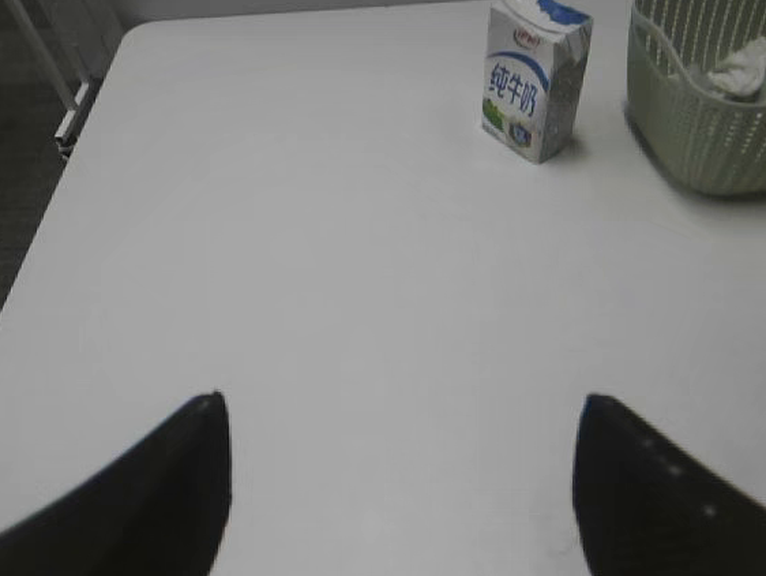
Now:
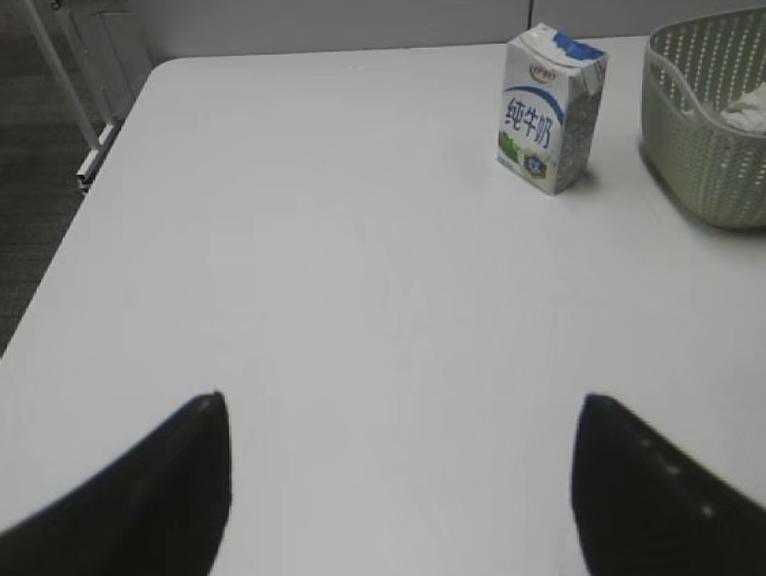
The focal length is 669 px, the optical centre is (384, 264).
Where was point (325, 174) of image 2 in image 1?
[306, 145]
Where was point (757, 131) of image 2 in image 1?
[743, 95]
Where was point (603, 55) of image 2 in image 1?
[588, 19]
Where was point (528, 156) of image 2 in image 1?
[512, 124]
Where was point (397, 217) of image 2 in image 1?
[381, 191]
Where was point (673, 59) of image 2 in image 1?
[660, 19]
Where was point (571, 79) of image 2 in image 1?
[556, 46]
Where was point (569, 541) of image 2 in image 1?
[555, 516]
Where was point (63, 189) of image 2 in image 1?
[42, 151]
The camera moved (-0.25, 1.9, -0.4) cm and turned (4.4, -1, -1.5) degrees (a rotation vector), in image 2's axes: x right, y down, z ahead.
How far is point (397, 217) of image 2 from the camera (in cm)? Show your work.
Match in image 1: (381, 191)
Lens distortion: small
Corrected for the turn = (381, 191) rotated by (-4.4, 1, 1.5) degrees = (394, 243)
Disparity in y = 243 - 217 = 26 px
Pixels from centre = 243 - 264 = -21 px
Depth = (focal length * move down - pixels from centre * move ahead) / disparity = (669 * 1.9 - (-21) * (-0.4)) / 26 = (1271.1 - 8.4) / 26 = 1262.7 / 26 = 48.6 cm
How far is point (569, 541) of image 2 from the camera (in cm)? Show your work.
Match in image 1: (555, 516)
Lens distortion: small
Corrected for the turn = (555, 516) rotated by (-4.4, 1, 1.5) degrees = (566, 583)
Disparity in y = 583 - 541 = 42 px
Pixels from centre = 583 - 264 = 319 px
Depth = (focal length * move down - pixels from centre * move ahead) / disparity = (669 * 1.9 - 319 * (-0.4)) / 42 = (1271.1 - (-127.6)) / 42 = 1398.7 / 42 = 33.3 cm
